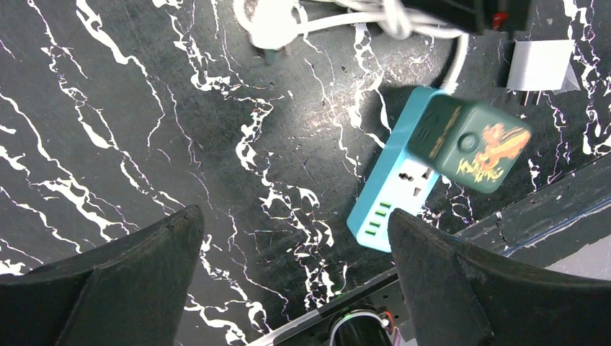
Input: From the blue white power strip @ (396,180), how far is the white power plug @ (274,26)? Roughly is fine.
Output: around 17 cm
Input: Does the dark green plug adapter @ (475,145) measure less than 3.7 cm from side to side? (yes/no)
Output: no
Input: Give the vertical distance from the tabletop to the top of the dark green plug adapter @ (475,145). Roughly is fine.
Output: around 9 cm
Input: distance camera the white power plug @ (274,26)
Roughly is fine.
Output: around 25 cm
